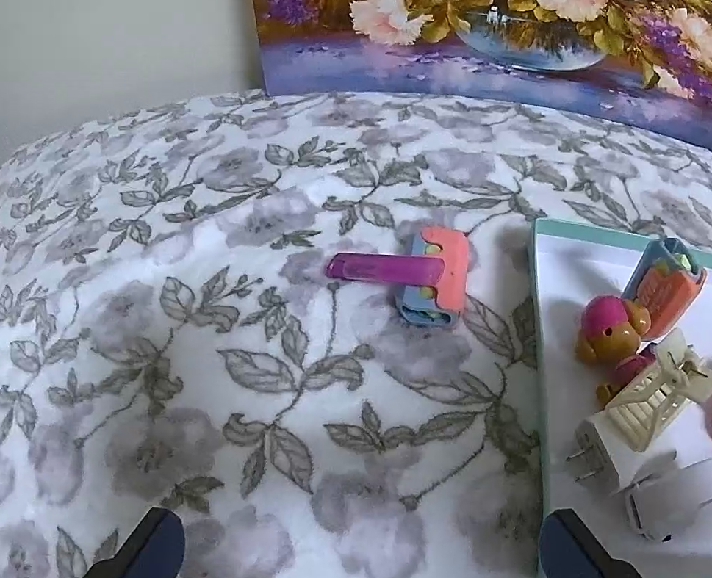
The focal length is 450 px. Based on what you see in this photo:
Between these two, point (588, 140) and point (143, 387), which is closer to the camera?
point (143, 387)

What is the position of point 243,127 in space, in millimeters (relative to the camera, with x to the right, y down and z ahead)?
(-121, -183, 468)

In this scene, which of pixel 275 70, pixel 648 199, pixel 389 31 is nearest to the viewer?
pixel 648 199

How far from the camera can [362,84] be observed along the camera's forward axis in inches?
19.42

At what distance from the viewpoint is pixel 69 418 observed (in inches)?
9.77

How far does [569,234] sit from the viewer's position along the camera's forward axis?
0.943ft

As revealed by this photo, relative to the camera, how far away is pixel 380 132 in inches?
16.84

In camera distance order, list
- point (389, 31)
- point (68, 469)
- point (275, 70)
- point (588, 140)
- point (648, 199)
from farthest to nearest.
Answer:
point (275, 70) → point (389, 31) → point (588, 140) → point (648, 199) → point (68, 469)

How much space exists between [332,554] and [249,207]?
25.8 centimetres

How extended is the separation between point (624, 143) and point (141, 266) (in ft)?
1.590

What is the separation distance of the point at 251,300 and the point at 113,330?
10.7 cm

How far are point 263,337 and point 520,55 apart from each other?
41.0 cm

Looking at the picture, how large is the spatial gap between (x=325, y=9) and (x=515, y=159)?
0.273m

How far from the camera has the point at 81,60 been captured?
1.739ft

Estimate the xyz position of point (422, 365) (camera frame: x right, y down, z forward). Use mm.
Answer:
(38, 43, 253)

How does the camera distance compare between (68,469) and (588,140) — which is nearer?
(68,469)

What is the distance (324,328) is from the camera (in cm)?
27.6

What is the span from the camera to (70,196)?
437mm

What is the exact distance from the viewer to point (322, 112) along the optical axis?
470 mm

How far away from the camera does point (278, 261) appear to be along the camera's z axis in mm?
319

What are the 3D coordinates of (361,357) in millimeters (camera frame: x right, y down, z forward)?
(3, 40, 260)

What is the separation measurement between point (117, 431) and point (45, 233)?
0.286m
